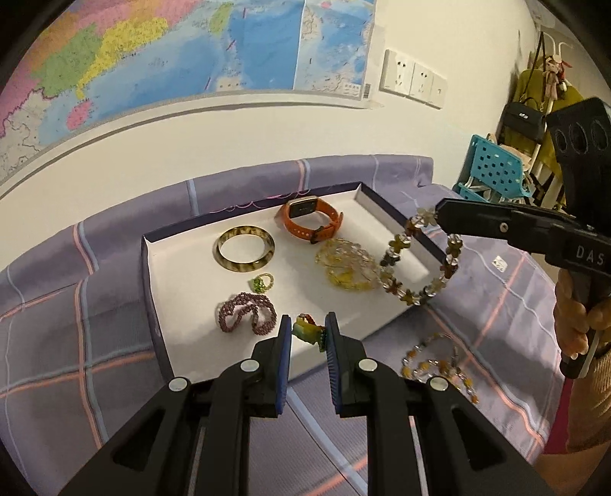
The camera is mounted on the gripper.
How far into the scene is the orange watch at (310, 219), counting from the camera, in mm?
The orange watch at (310, 219) sits about 292 mm away.
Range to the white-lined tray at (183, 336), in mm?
Estimated at 169 mm.
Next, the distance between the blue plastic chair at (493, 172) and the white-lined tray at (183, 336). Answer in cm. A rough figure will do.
They're about 99 cm apart.
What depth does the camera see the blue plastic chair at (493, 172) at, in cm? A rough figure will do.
61 cm or so.
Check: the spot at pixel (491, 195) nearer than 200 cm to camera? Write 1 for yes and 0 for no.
1
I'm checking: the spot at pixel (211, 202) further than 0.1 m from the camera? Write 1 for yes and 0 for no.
1
